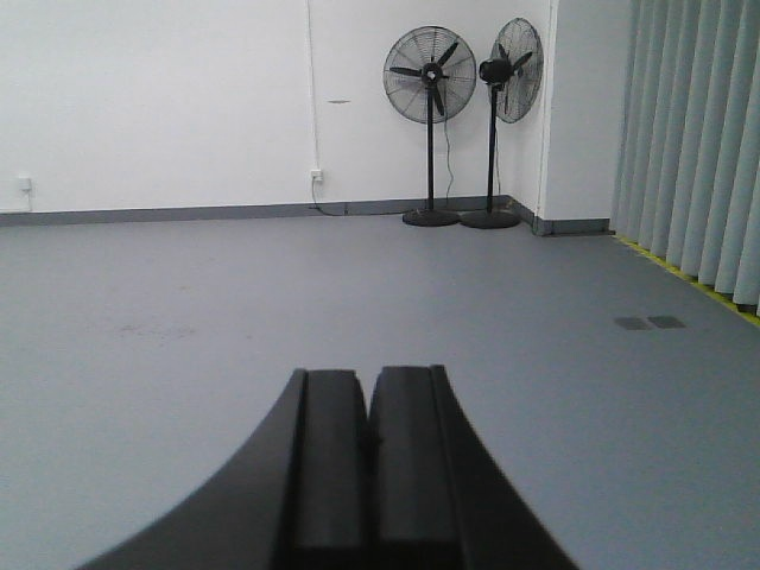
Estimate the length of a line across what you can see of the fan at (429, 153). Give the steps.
Real span ≈ 134.1 cm
Edge pixels: (429, 26), (429, 226)
Apparent span = 226 - 26 = 200 px
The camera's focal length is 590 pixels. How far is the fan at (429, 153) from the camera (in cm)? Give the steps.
Distance from the camera = focal length * real span / apparent span = 590 * 134.1 / 200 = 395.6 cm
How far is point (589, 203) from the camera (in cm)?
357.0
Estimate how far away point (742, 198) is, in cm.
237.9
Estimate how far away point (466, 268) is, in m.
3.105
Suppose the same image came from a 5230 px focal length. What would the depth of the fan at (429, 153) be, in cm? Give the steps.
Distance from the camera = focal length * real span / apparent span = 5230 * 134.1 / 200 = 3506.7 cm
